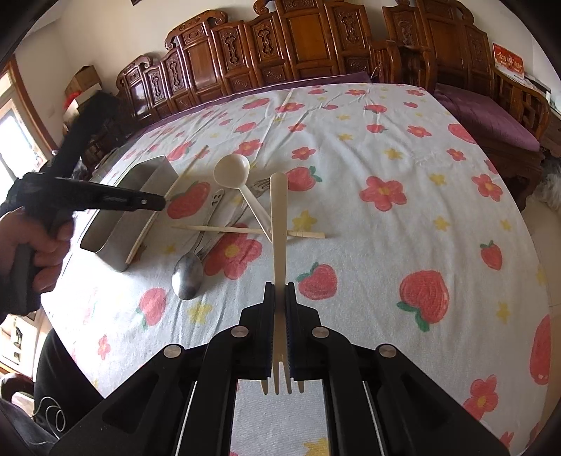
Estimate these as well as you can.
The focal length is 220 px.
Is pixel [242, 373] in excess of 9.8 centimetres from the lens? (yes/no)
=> No.
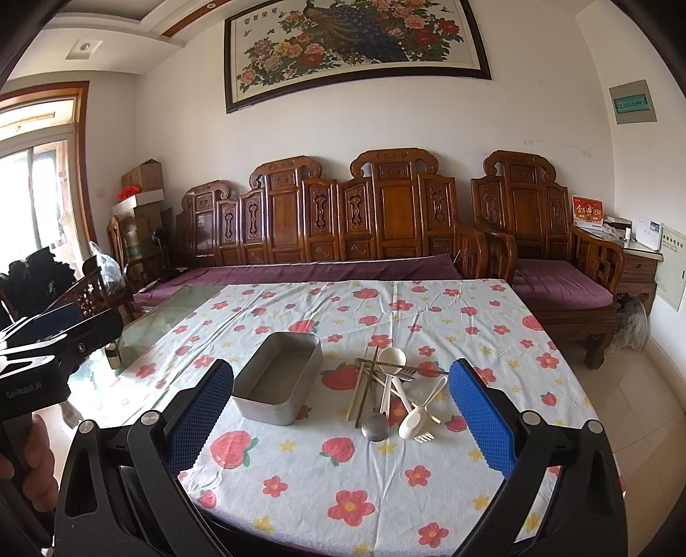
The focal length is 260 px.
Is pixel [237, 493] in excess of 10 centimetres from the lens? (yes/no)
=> Yes.
